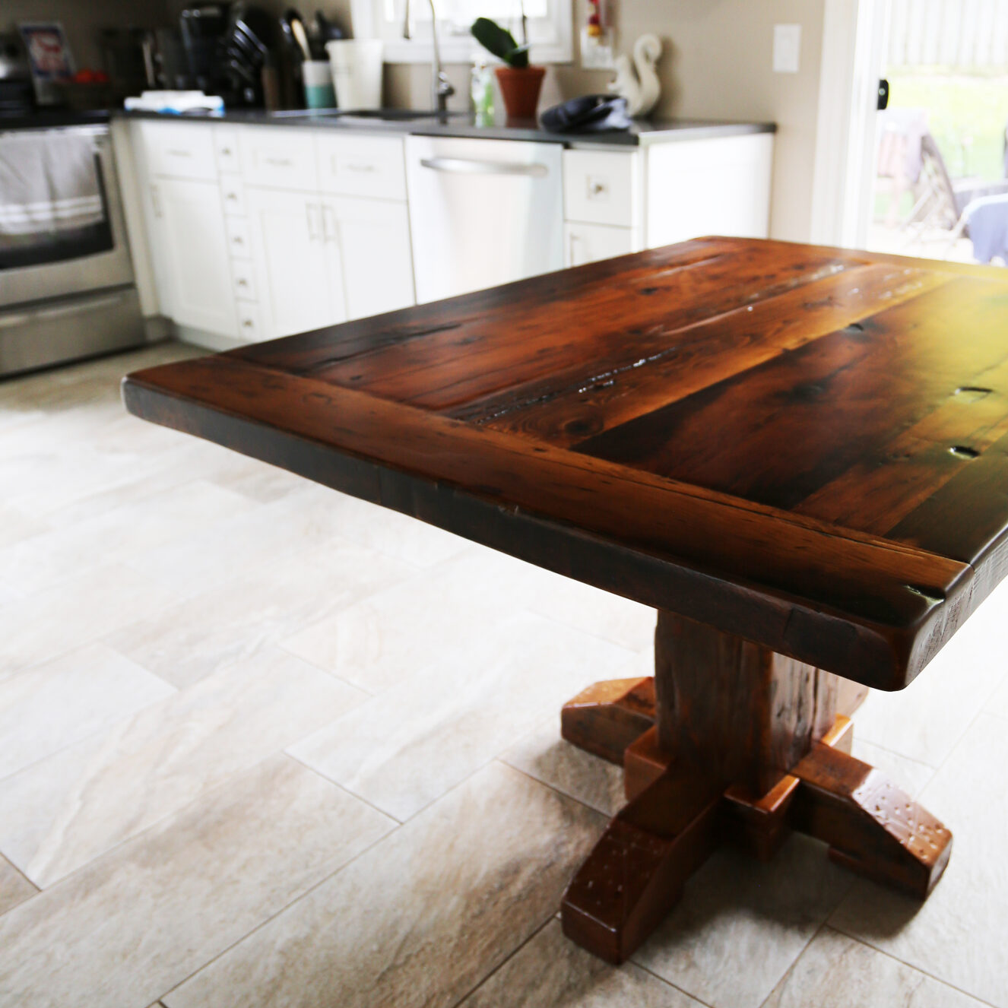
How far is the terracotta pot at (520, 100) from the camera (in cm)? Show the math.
Edges: (520, 67), (520, 128)
Physical size: about 19.2 cm
Apparent size = 128 - 67 = 61 px
Focal length: about 1070 px
Depth = focal length * physical size / apparent size = 1070 * 19.2 / 61 = 336.8 cm
